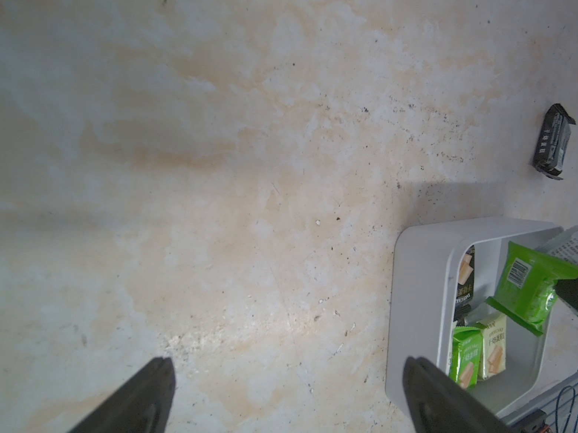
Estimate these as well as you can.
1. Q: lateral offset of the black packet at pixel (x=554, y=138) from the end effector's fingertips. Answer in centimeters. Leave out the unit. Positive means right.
34.2
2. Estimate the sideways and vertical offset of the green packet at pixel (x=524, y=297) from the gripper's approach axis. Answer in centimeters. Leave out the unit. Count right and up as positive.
[22.9, -7.9]
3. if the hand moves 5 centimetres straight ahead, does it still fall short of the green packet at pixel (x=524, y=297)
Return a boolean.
True
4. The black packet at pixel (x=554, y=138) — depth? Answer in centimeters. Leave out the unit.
30.7
